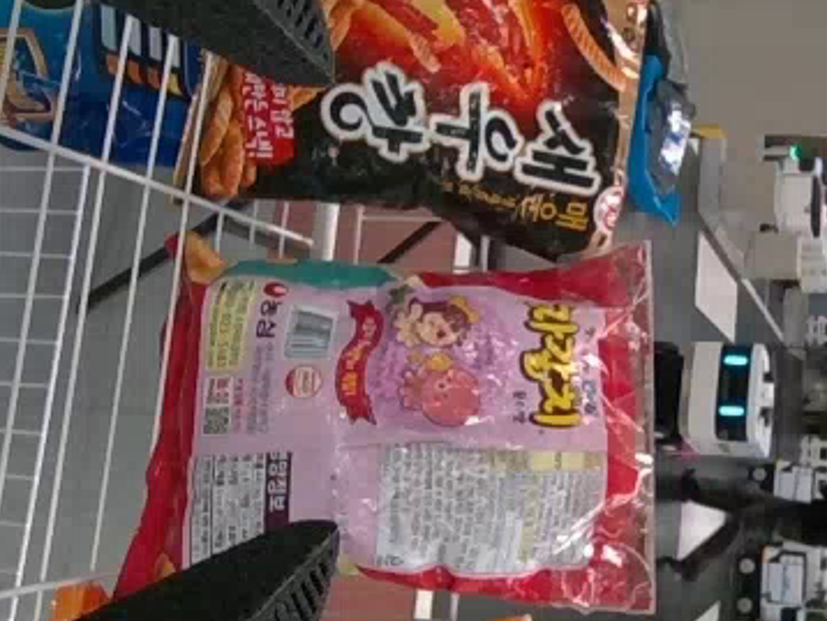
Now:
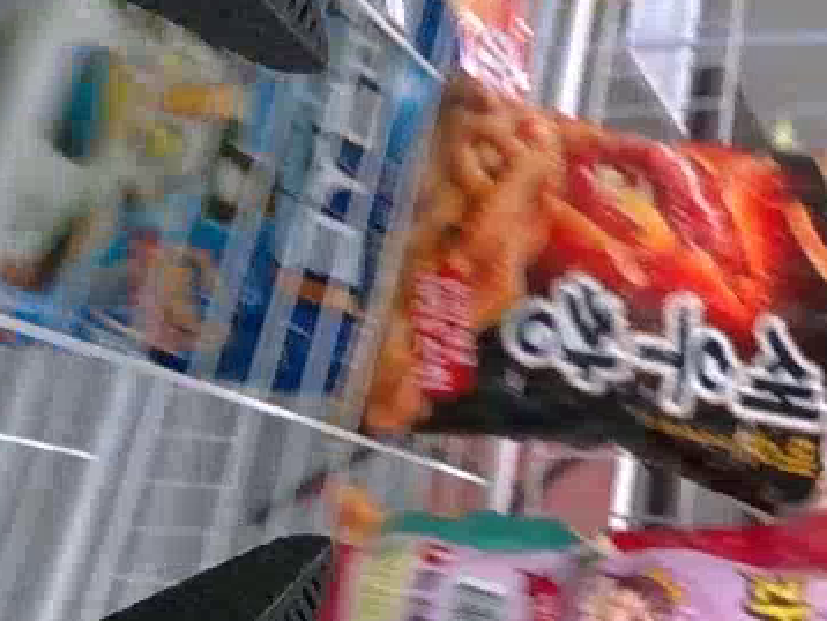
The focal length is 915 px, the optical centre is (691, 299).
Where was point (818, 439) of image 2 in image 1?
[589, 201]
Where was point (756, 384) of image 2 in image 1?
[536, 156]
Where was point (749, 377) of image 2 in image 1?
[530, 150]
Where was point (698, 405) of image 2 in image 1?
[487, 172]
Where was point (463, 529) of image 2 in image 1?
[297, 272]
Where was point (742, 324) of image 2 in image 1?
[524, 107]
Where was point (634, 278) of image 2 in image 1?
[430, 66]
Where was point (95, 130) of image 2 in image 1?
out of view
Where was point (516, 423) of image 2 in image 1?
[336, 188]
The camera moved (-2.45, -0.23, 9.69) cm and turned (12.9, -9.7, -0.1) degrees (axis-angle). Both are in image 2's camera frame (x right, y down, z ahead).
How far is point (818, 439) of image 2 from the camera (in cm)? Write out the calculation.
In image 1: (589, 201)
Lens distortion: small
Corrected for the turn = (589, 201) rotated by (-12.9, 9.7, 0.1) degrees = (745, 408)
Disparity in x = 745 - 818 = -73 px
Pixels from centre = 745 - 691 = 54 px
Depth = (focal length · move right - pixels from centre · move ahead) / disparity = (915 · (-2.45) - 54 · 9.69) / (-73) = (-2241.75 - 523.26) / (-73) = -2765.01 / (-73) = 37.9 cm
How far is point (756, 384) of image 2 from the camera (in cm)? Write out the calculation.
In image 1: (536, 156)
Lens distortion: small
Corrected for the turn = (536, 156) rotated by (-12.9, 9.7, 0.1) degrees = (694, 364)
Disparity in x = 694 - 756 = -62 px
Pixels from centre = 694 - 691 = 3 px
Depth = (focal length · move right - pixels from centre · move ahead) / disparity = (915 · (-2.45) - 3 · 9.69) / (-62) = (-2241.75 - 29.07) / (-62) = -2270.82 / (-62) = 36.6 cm
